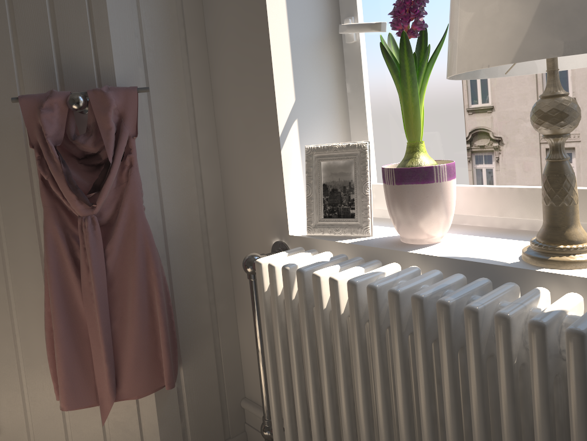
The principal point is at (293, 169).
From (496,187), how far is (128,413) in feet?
3.69

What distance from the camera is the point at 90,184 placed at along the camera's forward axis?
51.0 inches

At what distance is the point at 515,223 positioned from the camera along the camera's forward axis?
1.12 metres

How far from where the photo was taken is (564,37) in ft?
2.28

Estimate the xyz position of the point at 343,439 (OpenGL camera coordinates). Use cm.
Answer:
(10, -53, -99)

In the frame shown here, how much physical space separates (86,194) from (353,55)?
2.60 feet

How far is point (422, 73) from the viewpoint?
105cm

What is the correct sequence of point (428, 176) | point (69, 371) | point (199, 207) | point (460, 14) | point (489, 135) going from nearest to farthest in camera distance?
1. point (460, 14)
2. point (428, 176)
3. point (489, 135)
4. point (69, 371)
5. point (199, 207)

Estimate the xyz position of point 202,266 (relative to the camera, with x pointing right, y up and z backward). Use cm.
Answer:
(-26, -28, -146)

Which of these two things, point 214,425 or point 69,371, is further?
point 214,425

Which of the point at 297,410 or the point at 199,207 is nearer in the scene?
the point at 297,410

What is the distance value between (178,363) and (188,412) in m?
0.15

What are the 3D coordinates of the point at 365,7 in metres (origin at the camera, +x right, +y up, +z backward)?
(0.19, 0.43, -1.34)

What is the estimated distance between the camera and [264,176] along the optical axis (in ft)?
4.43

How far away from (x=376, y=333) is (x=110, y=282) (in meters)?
0.76

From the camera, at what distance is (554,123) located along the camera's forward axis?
0.83 meters

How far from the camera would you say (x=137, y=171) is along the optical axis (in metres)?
1.31

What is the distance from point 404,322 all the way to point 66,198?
0.87 metres

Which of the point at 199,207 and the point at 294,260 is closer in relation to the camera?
the point at 294,260

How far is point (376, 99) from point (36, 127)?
0.87m

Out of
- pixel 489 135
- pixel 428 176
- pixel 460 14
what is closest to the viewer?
pixel 460 14

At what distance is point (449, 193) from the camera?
3.44 feet

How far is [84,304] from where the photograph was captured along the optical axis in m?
1.29
